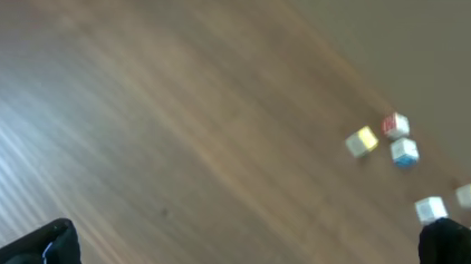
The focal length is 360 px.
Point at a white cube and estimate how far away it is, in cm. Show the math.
Location: (430, 208)
Endpoints: (418, 214), (443, 205)
Apparent size = √((443 − 418)² + (214 − 205)²) = 27 px
Physical size ≈ 4.0 cm
Distance = focal length × physical size / apparent size = 360 × 4.0 / 27 = 53.3 cm
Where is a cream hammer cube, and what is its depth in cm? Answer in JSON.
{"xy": [395, 124], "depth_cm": 61.1}
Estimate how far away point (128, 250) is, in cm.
33.2
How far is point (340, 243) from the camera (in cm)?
45.7
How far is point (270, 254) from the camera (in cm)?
40.2
